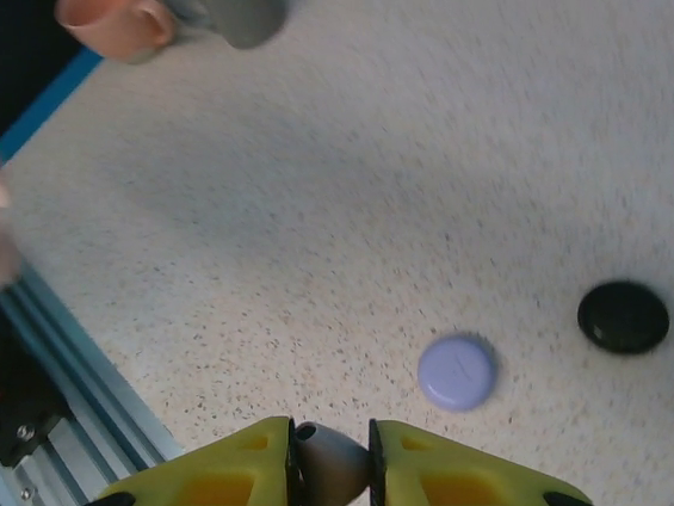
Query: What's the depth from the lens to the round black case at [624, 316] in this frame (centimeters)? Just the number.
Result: 28.5
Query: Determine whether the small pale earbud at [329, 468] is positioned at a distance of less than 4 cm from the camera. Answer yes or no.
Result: No.
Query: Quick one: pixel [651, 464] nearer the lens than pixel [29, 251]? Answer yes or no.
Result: Yes.
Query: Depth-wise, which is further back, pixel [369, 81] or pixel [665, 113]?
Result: pixel [369, 81]
